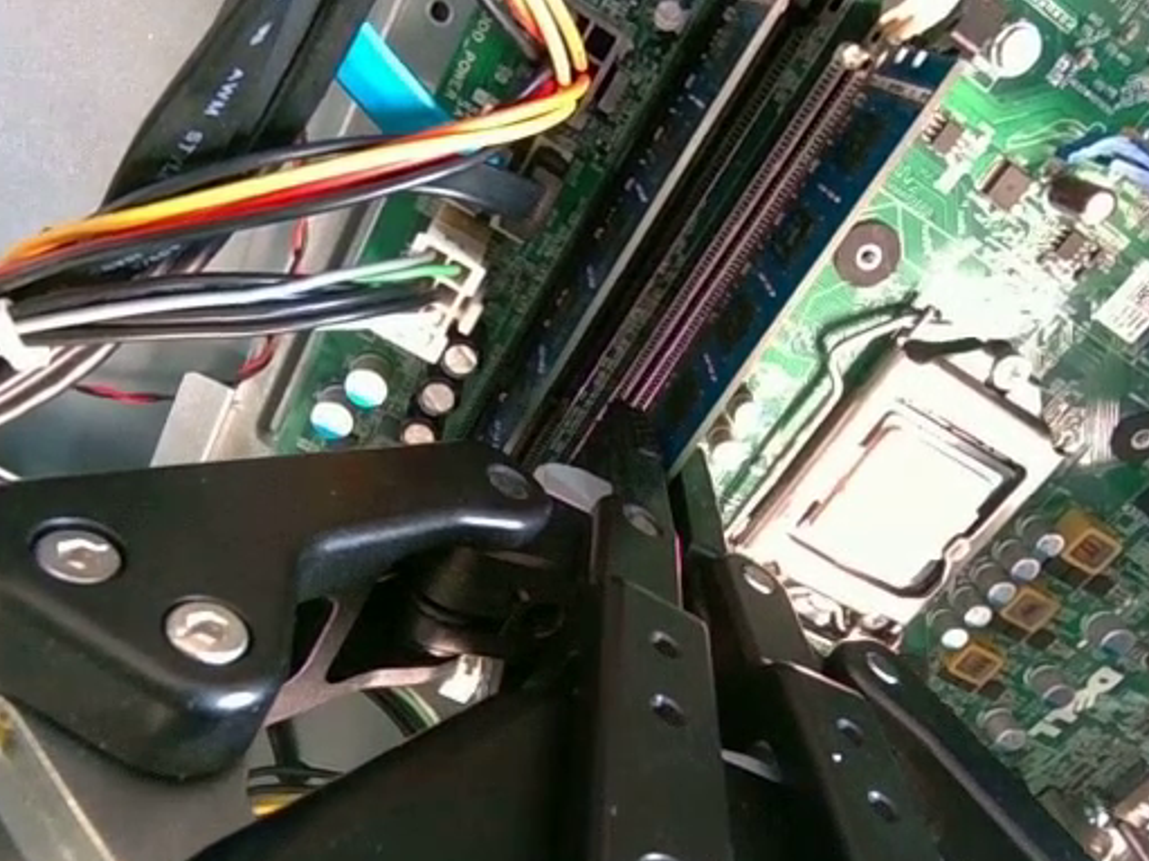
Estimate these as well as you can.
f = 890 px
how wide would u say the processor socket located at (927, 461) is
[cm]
My estimate is 5.5 cm.
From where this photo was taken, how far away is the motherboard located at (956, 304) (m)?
It's about 0.167 m away.
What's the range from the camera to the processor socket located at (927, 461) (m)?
It's 0.180 m away.
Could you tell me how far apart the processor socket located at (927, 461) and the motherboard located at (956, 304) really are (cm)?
Around 3.2 cm.
